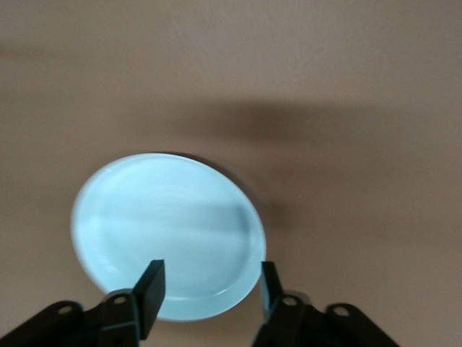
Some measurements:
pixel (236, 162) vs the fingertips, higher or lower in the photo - Higher.
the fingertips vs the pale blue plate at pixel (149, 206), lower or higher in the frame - Lower.
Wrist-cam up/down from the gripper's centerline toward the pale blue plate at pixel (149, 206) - Up.
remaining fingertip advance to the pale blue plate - 11 cm.
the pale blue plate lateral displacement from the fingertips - 7 cm left.
